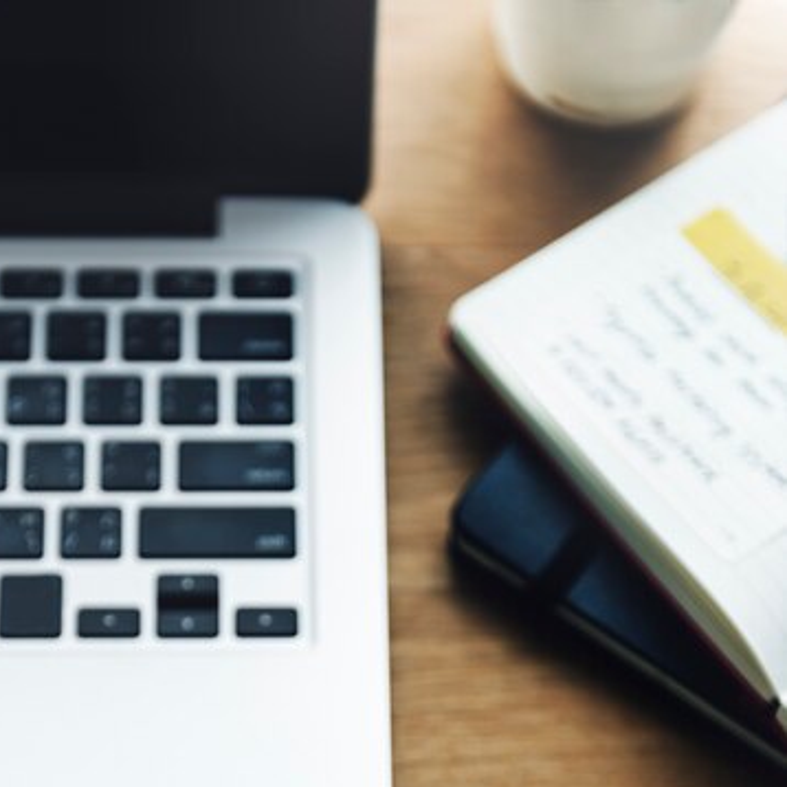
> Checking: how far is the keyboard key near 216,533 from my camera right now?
The camera is 58.2 cm from the keyboard key near 216,533.
